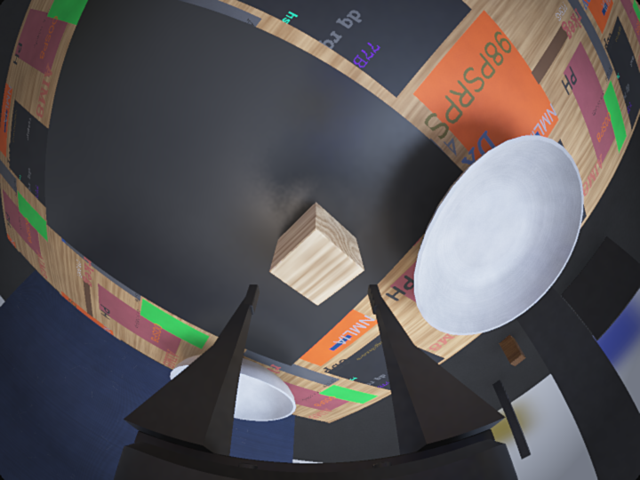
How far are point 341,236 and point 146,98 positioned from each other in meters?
0.184

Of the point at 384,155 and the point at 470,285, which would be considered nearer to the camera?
the point at 384,155

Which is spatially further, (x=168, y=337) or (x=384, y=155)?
(x=168, y=337)

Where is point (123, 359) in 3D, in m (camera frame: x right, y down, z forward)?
(-0.433, 0.263, 0.376)

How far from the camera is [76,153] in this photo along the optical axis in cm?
14.5

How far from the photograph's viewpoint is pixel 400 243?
197mm

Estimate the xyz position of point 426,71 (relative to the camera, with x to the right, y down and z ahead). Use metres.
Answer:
(0.074, -0.117, 0.133)

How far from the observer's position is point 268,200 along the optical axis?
7.01 inches

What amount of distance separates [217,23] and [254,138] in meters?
0.092

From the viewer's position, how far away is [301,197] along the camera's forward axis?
0.582ft

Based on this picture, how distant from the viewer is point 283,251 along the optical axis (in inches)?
6.41

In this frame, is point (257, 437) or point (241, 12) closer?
point (241, 12)

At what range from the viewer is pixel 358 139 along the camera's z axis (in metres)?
0.156

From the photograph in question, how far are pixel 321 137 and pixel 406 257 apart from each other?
12.4cm

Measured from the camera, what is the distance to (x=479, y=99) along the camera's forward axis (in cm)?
13.9

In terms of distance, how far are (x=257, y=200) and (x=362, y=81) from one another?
0.372 feet

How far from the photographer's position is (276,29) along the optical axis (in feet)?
0.392
